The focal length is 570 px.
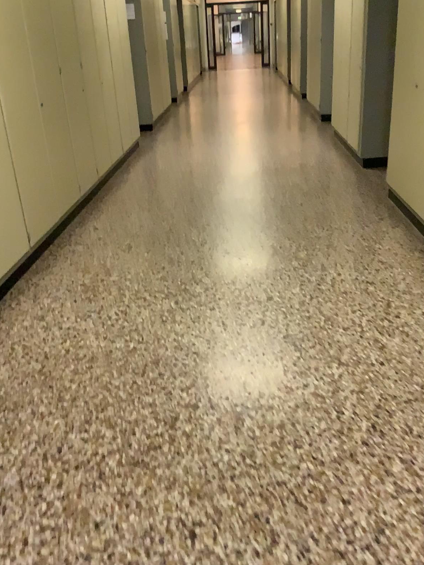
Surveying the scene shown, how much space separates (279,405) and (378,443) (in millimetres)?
416

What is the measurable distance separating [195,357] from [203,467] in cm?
73

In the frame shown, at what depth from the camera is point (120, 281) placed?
136 inches

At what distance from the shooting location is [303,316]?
2.91 m

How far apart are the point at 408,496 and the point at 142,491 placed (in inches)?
33.4

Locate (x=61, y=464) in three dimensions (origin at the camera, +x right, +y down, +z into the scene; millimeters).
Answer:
(-529, 641, 2022)

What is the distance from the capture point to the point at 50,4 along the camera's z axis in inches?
173

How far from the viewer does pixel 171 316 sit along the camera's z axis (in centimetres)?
301

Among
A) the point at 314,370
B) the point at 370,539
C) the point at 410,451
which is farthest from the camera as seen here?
the point at 314,370

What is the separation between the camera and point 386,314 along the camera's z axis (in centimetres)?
287

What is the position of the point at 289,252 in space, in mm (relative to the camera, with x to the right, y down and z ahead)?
(513, -199, 3762)

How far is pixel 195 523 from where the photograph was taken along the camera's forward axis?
1731 millimetres

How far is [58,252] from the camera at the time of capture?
4.01 meters

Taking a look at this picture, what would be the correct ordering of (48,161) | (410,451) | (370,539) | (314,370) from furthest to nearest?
(48,161) > (314,370) > (410,451) > (370,539)

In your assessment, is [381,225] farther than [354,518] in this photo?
Yes

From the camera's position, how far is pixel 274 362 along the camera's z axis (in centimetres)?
255

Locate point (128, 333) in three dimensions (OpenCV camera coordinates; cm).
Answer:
(-42, 25, 288)

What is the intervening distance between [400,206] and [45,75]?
2.80 m

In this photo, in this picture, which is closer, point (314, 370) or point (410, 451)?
point (410, 451)

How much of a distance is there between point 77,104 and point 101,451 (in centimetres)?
358

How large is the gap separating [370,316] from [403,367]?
47cm

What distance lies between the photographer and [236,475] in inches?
75.2
